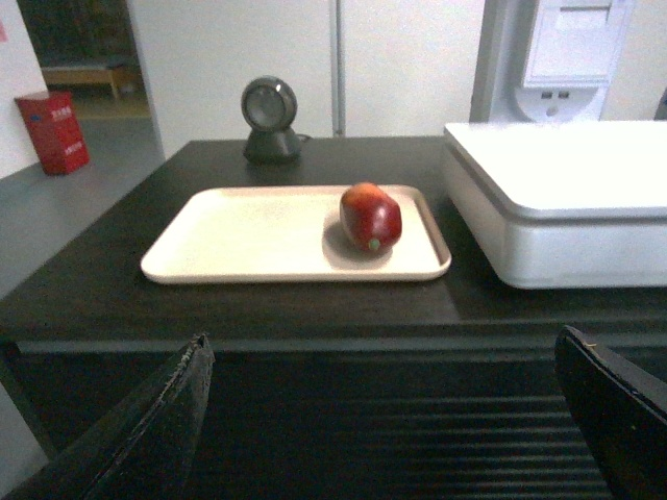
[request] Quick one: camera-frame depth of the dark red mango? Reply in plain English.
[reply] Looks like 0.402 m.
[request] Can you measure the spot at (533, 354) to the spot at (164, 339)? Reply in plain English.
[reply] Best guess: 0.308 m.
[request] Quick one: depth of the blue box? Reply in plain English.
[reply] I can't answer that: there isn't a blue box in the photo.
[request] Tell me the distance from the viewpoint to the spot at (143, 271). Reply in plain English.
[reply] It's roughly 0.418 m from the lens.
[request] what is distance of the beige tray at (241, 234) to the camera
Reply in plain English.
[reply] I'd estimate 0.478 m.
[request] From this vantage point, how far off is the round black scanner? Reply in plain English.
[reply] It's about 0.695 m away.
